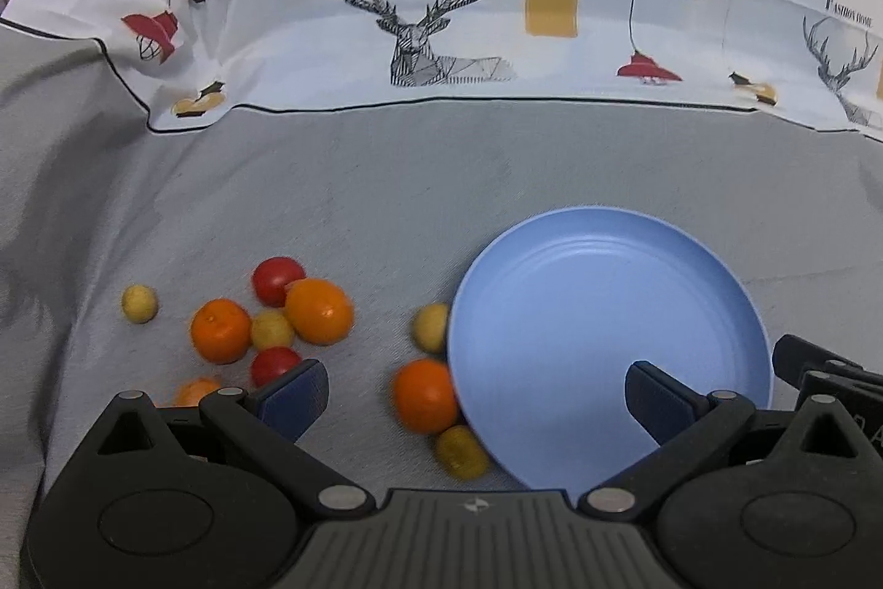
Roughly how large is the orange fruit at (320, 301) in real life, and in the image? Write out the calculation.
Physical span ≈ 3.7 cm
Edge pixels: (314, 343), (324, 279)
Span in the image = √((324 - 314)² + (343 - 279)²) = 65 px
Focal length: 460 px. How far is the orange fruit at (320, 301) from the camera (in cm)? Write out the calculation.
Distance from the camera = focal length × physical span / span in the image = 460 × 3.7 / 65 = 26.2 cm
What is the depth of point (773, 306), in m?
0.293
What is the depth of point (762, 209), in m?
0.349
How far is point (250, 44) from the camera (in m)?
0.434
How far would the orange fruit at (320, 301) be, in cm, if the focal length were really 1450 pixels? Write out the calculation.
Distance from the camera = focal length × physical span / span in the image = 1450 × 3.7 / 65 = 82.5 cm
